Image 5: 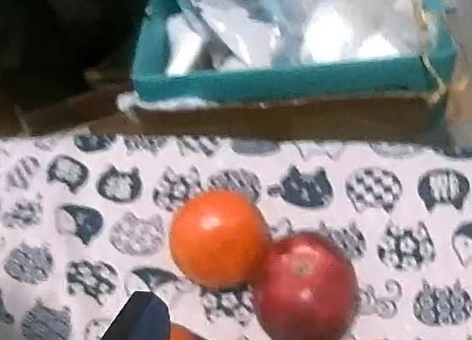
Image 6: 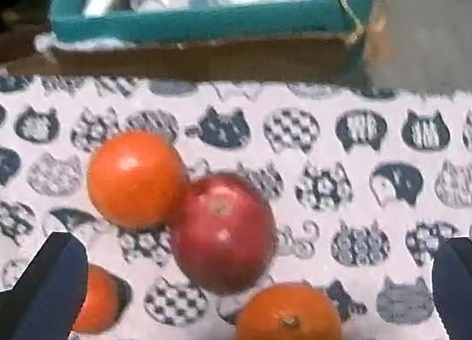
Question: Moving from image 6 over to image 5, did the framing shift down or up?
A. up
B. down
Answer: A

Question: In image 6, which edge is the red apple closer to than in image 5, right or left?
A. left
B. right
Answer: A

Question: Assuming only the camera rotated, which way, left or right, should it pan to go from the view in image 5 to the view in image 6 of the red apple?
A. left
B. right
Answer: B

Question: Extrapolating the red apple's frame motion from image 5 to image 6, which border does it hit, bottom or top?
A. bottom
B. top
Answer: B

